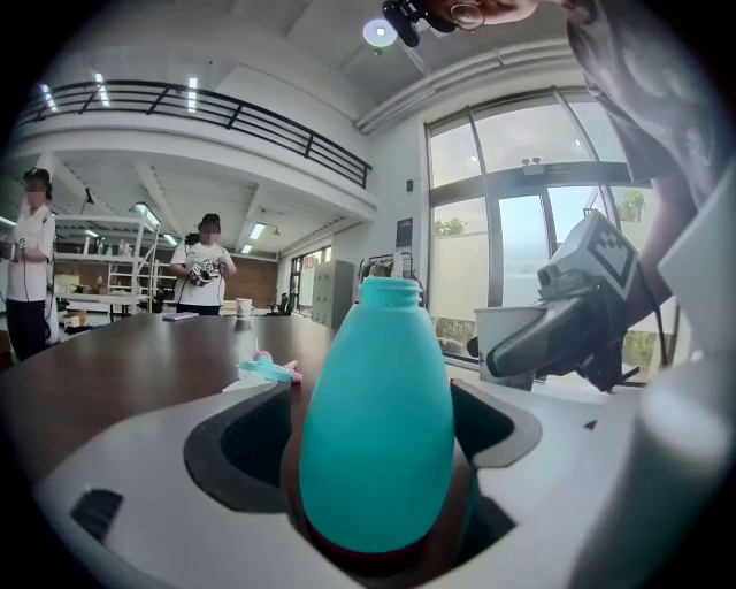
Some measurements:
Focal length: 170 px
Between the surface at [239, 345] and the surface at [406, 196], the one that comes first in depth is the surface at [239, 345].
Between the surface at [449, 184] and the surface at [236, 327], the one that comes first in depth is the surface at [236, 327].
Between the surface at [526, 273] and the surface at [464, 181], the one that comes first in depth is the surface at [526, 273].
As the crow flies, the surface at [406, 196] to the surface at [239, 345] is 10ft.
